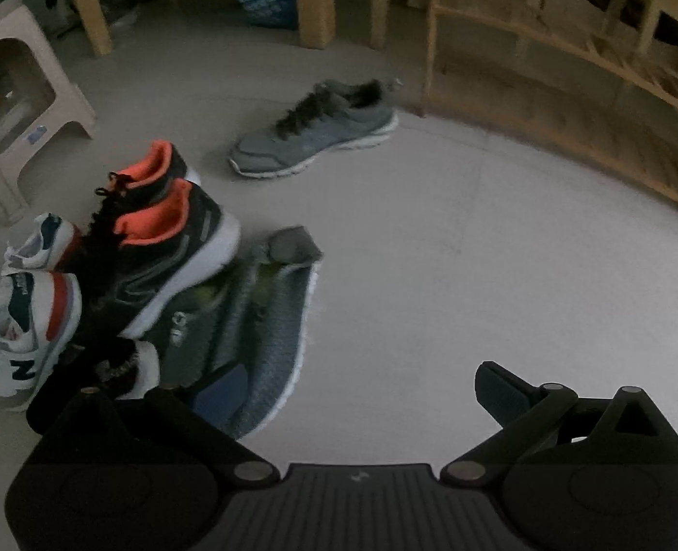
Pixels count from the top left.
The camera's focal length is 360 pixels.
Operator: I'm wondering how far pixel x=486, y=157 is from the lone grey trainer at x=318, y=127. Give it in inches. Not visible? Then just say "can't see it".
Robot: 11.6 in
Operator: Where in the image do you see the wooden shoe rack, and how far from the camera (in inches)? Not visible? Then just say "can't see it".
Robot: x=599, y=93, 28.0 in
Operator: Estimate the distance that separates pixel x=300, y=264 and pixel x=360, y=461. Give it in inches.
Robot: 9.3 in
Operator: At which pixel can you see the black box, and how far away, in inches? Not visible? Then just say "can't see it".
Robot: can't see it
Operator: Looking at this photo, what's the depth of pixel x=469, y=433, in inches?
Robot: 14.1 in
